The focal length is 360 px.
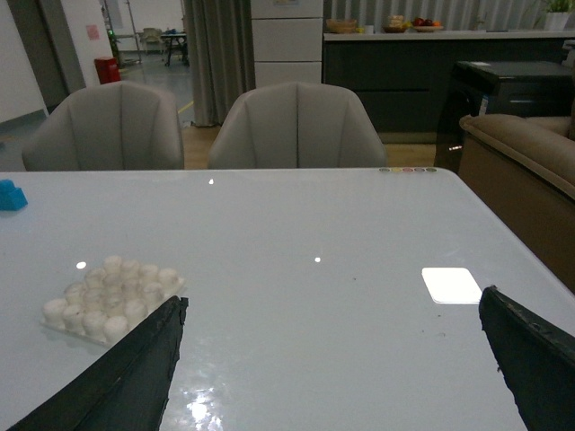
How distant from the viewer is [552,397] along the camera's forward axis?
0.076 metres

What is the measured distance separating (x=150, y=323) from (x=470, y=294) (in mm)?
501

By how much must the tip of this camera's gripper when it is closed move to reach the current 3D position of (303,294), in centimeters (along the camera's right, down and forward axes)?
(1.3, 8.1, 39.2)

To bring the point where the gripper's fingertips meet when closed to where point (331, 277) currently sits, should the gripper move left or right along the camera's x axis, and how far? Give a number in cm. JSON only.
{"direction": "right", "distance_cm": 5.5}

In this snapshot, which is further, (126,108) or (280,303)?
(126,108)

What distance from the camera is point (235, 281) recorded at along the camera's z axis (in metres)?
0.516

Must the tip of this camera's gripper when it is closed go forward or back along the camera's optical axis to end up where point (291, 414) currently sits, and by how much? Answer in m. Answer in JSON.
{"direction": "forward", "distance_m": 0.243}

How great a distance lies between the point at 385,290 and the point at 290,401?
213 mm

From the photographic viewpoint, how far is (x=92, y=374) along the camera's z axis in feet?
0.229

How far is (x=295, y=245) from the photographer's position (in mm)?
600

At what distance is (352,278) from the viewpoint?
0.523 meters

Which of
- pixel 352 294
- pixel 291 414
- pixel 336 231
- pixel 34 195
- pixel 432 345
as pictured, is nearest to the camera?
pixel 291 414

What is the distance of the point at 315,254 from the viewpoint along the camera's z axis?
1.889ft

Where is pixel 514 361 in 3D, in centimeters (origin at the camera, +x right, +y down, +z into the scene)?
(5.5, 3.4, 8.5)

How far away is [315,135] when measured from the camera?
0.975 meters

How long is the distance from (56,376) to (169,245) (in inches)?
10.21

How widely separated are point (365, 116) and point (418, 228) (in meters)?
0.440

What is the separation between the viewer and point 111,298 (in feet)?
1.448

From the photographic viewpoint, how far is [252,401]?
1.165 ft

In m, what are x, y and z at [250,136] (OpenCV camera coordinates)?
(-0.103, -0.228, 0.972)

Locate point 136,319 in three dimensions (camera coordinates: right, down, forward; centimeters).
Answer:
(-18.0, 11.8, 42.2)

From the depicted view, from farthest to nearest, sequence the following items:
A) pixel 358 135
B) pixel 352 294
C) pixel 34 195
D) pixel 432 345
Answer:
pixel 358 135 > pixel 34 195 > pixel 352 294 > pixel 432 345

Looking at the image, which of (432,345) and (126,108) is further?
(126,108)

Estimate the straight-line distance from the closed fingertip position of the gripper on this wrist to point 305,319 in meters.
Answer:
0.368

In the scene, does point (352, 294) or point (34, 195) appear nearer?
point (352, 294)

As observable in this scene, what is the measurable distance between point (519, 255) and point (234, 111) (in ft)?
2.409

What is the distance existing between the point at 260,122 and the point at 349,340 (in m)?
0.696
